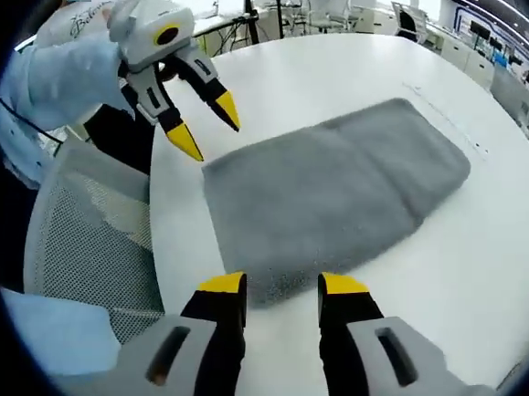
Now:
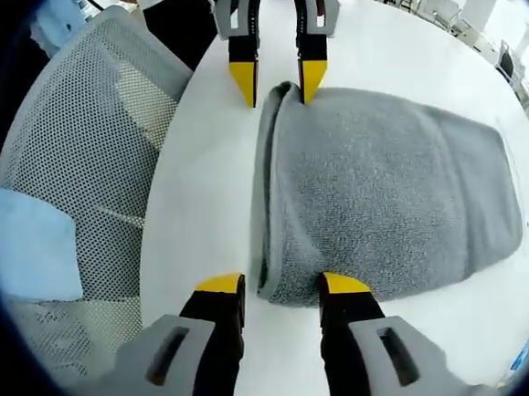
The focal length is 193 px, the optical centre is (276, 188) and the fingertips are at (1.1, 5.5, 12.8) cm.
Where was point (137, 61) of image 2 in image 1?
[105, 180]
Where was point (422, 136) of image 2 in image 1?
[325, 151]
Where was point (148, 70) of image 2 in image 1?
[116, 185]
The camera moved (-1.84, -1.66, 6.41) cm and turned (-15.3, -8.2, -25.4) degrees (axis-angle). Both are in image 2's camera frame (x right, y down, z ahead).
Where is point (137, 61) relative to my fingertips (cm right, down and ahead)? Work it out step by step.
In image 1: (105, 180)
Lens distortion: too large to triangulate
Estimated depth ≈ 14.3 cm
Right of the camera ≈ -16.3 cm
Down from the camera ≈ -14.9 cm
From the fingertips = (right, down, depth) − fingertips = (-16.3, -14.9, 14.3) − (1.1, 5.5, 12.8) = (-17.4, -20.4, 1.5) cm
Between the fingers? no
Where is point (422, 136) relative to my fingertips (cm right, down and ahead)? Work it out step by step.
In image 1: (325, 151)
Lens distortion: too large to triangulate
Estimated depth ≈ 13.6 cm
Right of the camera ≈ 13.5 cm
Down from the camera ≈ -4.8 cm
From the fingertips = (right, down, depth) − fingertips = (13.5, -4.8, 13.6) − (1.1, 5.5, 12.8) = (12.4, -10.3, 0.8) cm
Between the fingers? no
